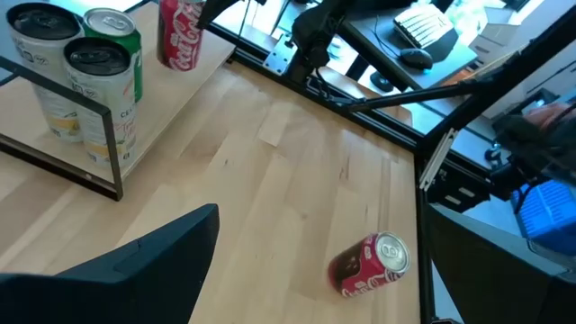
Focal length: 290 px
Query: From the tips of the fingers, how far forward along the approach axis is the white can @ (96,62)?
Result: approximately 189 millimeters
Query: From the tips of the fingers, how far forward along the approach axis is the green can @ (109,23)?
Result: approximately 279 millimeters
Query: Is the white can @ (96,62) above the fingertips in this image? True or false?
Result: true
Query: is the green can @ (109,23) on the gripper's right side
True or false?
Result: false
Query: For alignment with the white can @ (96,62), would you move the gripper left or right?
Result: left
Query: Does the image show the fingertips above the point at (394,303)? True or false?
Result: true
